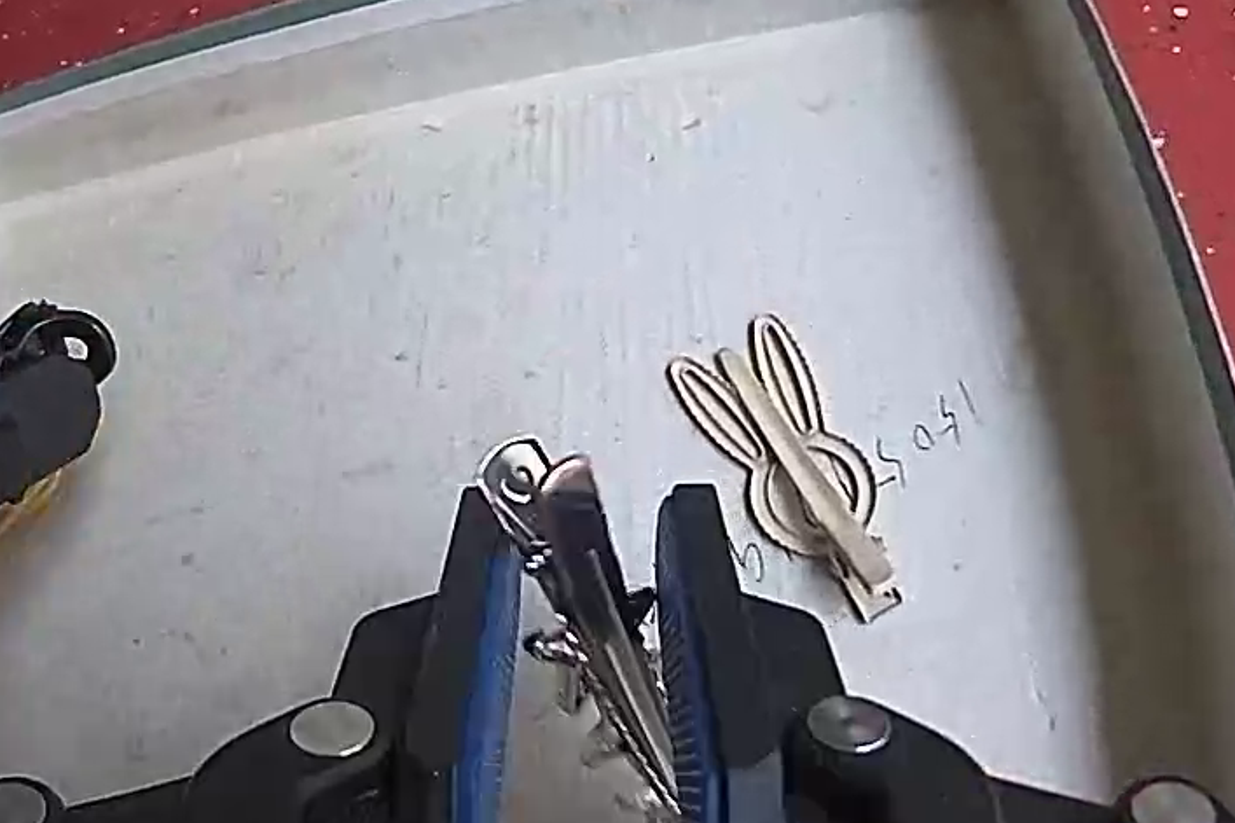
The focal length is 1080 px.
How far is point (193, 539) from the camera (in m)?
0.191
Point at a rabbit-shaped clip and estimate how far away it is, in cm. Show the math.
Location: (758, 404)
Edges: (746, 505), (849, 442)
Size in pixels = sqrt((849 - 746)^2 + (505 - 442)^2) = 121 px
Actual size ≈ 1.9 cm
Distance from the camera = focal length * actual size / size in pixels = 1080 * 1.9 / 121 = 17.0 cm
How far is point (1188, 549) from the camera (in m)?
0.130
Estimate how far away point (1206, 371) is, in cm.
12.6
